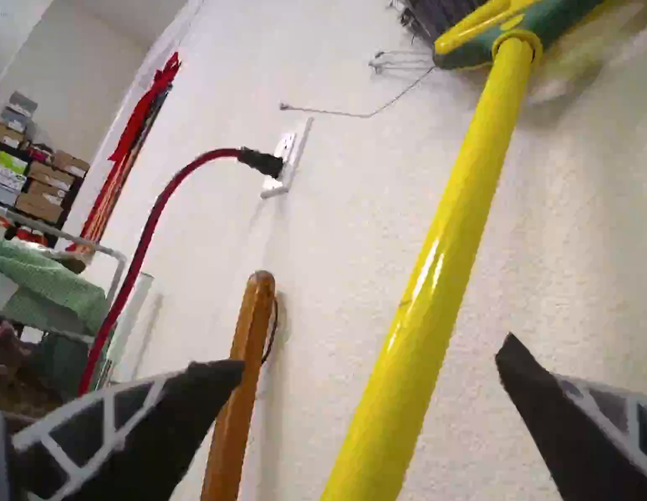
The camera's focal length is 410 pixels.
whats closer to the camera the surface at (522, 24) or the surface at (274, 213)
Format: JSON
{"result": "surface at (522, 24)"}
Does the surface at (157, 312) sit beyond the 500 mm mark from the camera? Format: JSON
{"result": true}
What is the direct line distance between the surface at (6, 227) and the surface at (639, 13), in millimeters? Format: JSON
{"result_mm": 3320}
Can you estimate how far the surface at (157, 312) is from the surface at (298, 330), in millimeters? Format: JSON
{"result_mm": 414}
How far is it from the surface at (274, 213) over to the surface at (447, 125), in millimeters? Format: JSON
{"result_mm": 261}
